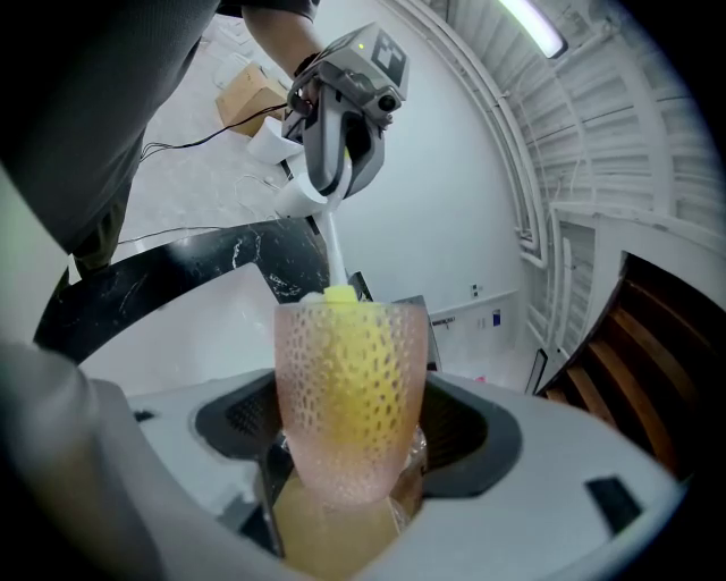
Operator: How long would a straight line from pixel x=402, y=217 to pixel x=489, y=376 be? Measure in meters. Answer in JSON.
Robot: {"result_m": 3.11}
Operator: Estimate how far pixel x=379, y=150 lies from the cup located at x=351, y=396 in the physical scene. Measure in meters. Answer in JSON.
Robot: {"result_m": 0.22}
Operator: At what distance from the camera does the cup located at x=351, y=396 appear? Measure in meters. Answer in JSON.
Robot: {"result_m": 0.06}
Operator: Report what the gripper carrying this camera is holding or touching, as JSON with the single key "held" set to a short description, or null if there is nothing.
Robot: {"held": "translucent pink textured cup"}
Operator: distance from pixel x=307, y=280 to pixel x=477, y=351? Measure in meters. Answer in JSON.
Robot: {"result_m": 2.97}
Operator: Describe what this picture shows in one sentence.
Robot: A fisheye view from a gripper shows a translucent pink textured cup held up close, while a person's hand uses another grey gripper to hold a white-handled item with a yellow part in the cup, in a white-walled room.
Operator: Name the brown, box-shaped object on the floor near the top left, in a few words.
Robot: a cardboard box
